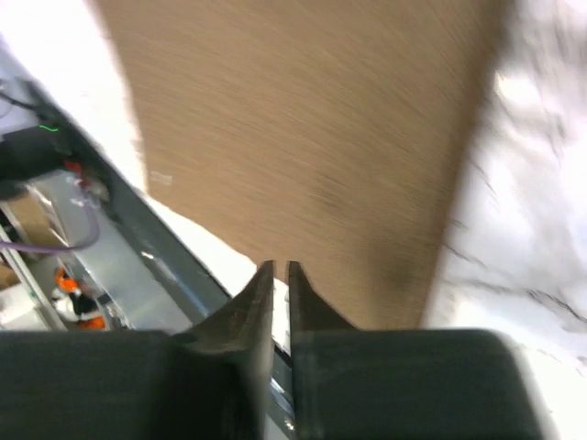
<question>What's the depth of point column 354, row 137 in this frame? Answer in a sentence.</question>
<answer>Its depth is about 144 mm.</answer>
<question>Determine the additional camera distance of point column 193, row 62 over point column 513, row 181. Tell me briefly.</question>
<answer>Something like 84 mm.</answer>
<question>Does point column 328, row 126 or point column 548, row 58 sit farther from the camera? Tell me briefly.</question>
<answer>Probably point column 328, row 126.</answer>
<question>Tell me whether point column 91, row 225 is closer to the camera than point column 20, row 189.</question>
<answer>no</answer>
<question>How far is it from point column 548, row 58 over to point column 328, row 126? Answer in a sentence.</question>
<answer>It's about 77 mm.</answer>
<question>Estimate the real-world distance between point column 354, row 137 and point column 193, row 62. Answer in a sentence.</question>
<answer>They're about 110 mm apart.</answer>
<question>How far apart, point to point, are point column 91, row 225 and point column 20, row 189? Tell me briefly.</question>
<answer>168 mm or so.</answer>
